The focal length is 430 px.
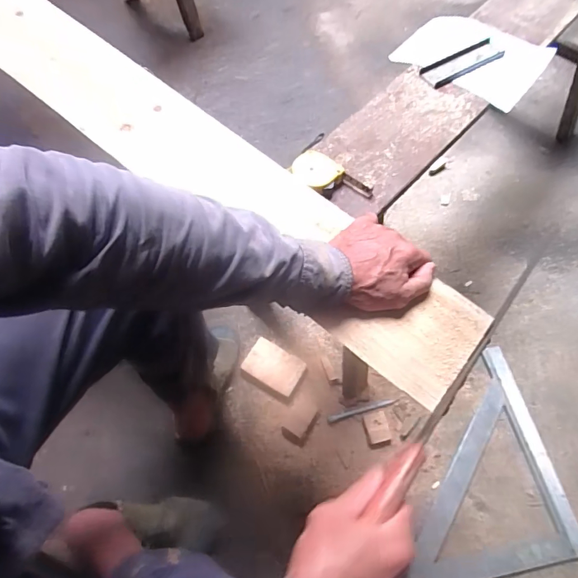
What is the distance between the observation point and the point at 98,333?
463mm

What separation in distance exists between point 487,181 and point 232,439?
940 millimetres

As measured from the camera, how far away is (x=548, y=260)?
1041 mm

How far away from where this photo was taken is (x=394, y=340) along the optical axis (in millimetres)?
449

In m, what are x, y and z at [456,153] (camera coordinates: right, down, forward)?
(0.484, -0.392, 1.241)

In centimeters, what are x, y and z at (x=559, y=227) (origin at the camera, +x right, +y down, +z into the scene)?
(68.4, -15.6, 108.6)

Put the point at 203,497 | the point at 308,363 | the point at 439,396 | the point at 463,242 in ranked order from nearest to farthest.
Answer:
the point at 439,396
the point at 203,497
the point at 308,363
the point at 463,242

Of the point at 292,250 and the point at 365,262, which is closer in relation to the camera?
the point at 292,250

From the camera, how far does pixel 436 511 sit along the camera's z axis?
800mm

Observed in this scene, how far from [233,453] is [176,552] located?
257 mm

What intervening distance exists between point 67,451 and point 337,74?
1.273m

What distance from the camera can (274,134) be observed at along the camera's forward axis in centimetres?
124.1

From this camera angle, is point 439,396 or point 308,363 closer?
point 439,396

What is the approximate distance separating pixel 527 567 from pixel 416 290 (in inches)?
25.12

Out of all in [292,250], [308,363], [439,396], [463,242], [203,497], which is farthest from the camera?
[463,242]

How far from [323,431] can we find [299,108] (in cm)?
94.8

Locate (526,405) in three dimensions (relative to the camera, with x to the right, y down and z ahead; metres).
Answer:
(0.490, 0.240, 0.884)

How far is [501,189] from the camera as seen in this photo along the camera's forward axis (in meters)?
1.162

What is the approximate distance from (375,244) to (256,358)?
1.718 ft

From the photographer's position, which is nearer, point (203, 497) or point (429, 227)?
point (203, 497)

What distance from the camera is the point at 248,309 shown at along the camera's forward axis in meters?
0.988

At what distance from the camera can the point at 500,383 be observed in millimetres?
911

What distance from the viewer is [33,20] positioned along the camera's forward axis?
2.092ft
